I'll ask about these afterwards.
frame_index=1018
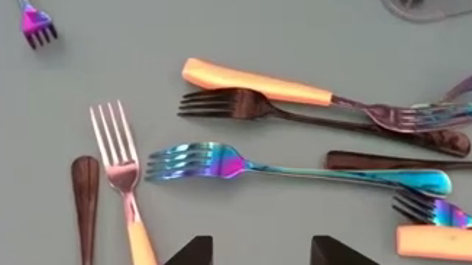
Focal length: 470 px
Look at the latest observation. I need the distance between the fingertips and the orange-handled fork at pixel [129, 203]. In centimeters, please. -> about 21.1 cm
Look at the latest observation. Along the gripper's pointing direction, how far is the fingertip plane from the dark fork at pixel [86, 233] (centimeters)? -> about 17.4 cm
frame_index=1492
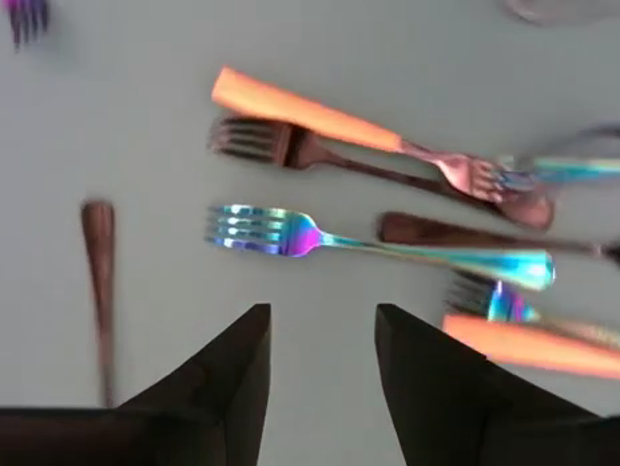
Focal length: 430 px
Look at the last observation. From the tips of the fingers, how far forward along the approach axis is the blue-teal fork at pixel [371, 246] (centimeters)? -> about 13.7 cm
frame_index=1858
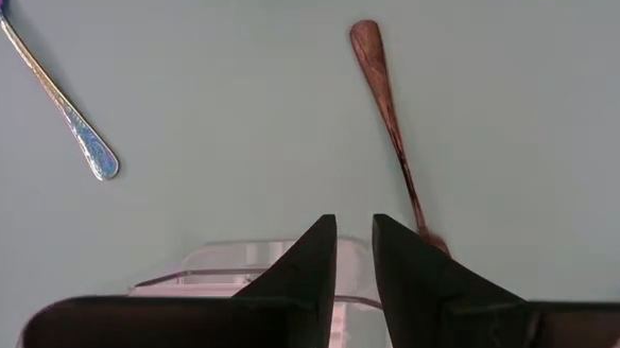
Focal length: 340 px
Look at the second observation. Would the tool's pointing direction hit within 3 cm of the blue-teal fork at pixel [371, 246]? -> no
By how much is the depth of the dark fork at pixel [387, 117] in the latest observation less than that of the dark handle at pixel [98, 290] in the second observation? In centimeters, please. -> 3.5 cm
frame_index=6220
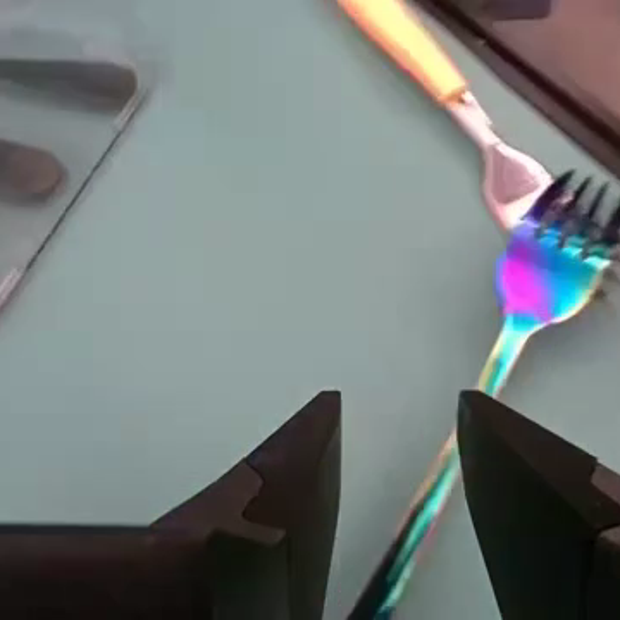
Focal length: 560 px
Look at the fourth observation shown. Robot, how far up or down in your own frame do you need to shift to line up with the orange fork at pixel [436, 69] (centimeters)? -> 7.0 cm up
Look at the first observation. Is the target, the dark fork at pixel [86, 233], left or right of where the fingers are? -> left
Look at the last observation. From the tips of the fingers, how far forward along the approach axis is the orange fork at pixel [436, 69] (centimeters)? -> about 12.0 cm
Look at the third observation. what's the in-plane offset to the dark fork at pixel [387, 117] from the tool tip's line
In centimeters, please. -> 3.1 cm right, then 1.1 cm up
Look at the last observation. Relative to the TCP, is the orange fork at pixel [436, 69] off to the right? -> yes
